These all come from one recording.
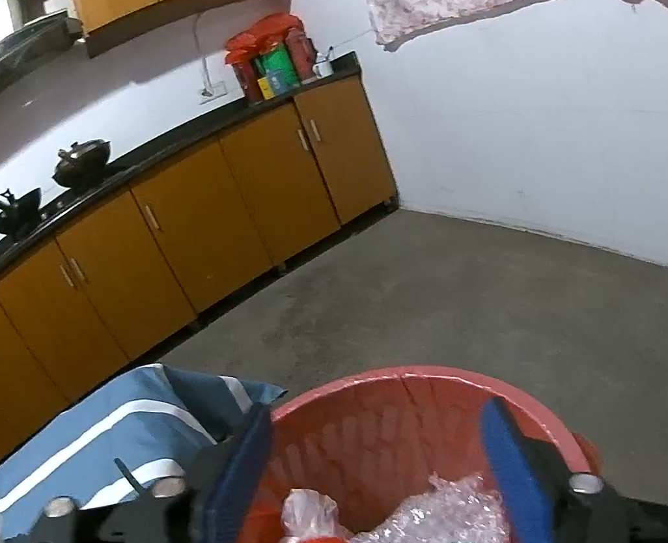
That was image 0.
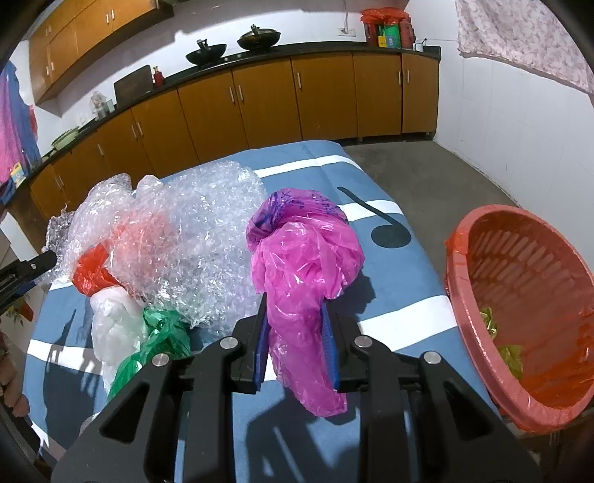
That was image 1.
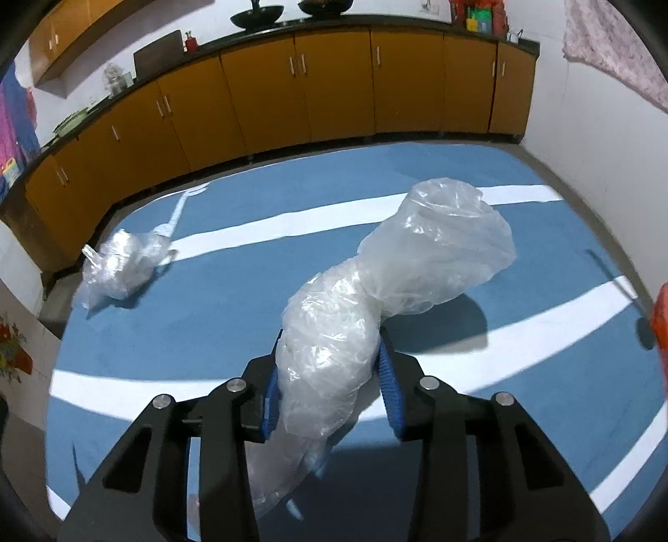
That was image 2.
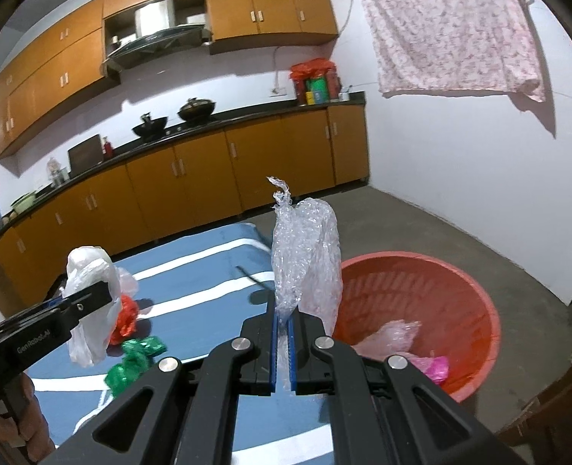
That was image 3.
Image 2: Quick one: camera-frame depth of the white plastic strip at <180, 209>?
Around 0.25 m.
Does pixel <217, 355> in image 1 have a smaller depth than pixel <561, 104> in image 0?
Yes.
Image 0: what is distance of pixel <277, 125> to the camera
Around 1.66 m.
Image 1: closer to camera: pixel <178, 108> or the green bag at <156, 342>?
The green bag at <156, 342>.
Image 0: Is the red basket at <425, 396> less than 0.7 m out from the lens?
Yes.
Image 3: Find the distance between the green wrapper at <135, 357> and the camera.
Around 0.21 m.
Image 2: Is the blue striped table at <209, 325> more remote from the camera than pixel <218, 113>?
No.
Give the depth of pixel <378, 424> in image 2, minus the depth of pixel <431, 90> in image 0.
-1.34 m.
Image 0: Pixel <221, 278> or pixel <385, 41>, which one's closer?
Pixel <385, 41>.
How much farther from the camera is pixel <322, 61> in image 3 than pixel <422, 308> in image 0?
0.52 m.
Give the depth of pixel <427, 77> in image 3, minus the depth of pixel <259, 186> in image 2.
0.73 m.
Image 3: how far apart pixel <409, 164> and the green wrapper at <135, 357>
Around 1.76 m.
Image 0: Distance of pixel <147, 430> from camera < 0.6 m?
Yes.
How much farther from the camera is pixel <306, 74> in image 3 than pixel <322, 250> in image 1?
1.65 m.
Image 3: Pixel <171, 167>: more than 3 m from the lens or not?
No.
